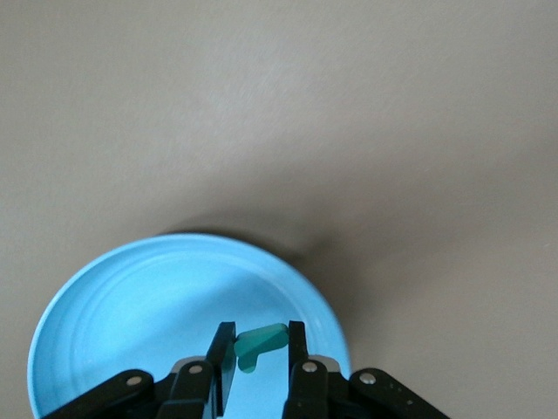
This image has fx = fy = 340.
Range to point (x=380, y=152)? Reply in plain English.
In this image, the depth of point (x=380, y=152) is roughly 8.5 inches.
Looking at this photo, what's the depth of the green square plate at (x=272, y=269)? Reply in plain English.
I don't see a green square plate.
From where this photo was taken, how far away is the blue plate at (x=131, y=306)? Reply in plain English.
From the lens, the blue plate at (x=131, y=306) is about 8.6 inches away.
Depth to point (x=198, y=158), please. Reply in plain English.
The camera sees point (x=198, y=158) at a depth of 8.3 inches.
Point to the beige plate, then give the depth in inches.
There isn't a beige plate in this view.
